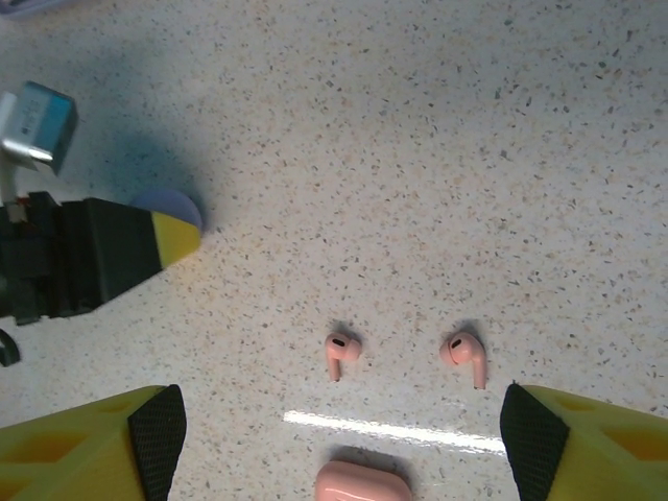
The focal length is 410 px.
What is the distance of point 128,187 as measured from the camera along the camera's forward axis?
1.051 ft

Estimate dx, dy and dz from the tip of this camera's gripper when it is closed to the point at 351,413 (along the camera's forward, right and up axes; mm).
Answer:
(163, 8, -65)

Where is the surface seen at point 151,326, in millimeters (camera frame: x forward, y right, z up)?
(319, -144, -56)

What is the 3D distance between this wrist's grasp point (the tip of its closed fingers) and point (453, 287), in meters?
0.151

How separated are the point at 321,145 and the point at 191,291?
14.4 cm

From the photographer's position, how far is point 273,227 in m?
0.271

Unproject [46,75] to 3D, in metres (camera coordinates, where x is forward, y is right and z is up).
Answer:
(0.352, -0.252, 0.156)

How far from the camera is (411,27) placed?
229 mm

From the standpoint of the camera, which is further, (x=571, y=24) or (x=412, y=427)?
(x=412, y=427)

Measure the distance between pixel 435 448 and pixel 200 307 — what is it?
18.4cm

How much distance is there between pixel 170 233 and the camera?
9.83 inches

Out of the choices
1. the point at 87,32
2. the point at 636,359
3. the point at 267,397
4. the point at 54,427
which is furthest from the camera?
the point at 87,32

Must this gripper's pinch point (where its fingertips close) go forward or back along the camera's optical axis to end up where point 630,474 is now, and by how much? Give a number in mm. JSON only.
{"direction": "back", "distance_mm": 38}

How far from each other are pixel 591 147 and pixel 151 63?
0.299m

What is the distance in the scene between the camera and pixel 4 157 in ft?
0.716

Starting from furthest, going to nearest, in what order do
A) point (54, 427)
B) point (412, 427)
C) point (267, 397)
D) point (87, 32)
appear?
point (87, 32) → point (267, 397) → point (412, 427) → point (54, 427)

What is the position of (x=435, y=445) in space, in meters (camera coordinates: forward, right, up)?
(0.236, 0.058, -0.111)

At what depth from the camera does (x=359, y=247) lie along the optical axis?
0.249 m

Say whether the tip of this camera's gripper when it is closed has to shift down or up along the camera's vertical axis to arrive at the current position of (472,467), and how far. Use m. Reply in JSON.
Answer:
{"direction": "down", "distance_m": 0.085}

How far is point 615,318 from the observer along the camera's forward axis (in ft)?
0.652

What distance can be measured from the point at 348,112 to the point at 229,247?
12.2 cm

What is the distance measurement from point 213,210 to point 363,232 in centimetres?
11.3

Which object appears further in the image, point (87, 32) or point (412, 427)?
point (87, 32)

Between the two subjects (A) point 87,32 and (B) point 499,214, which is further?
(A) point 87,32

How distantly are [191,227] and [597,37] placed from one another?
0.247 meters

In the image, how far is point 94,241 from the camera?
210 mm

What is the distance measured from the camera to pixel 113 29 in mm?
318
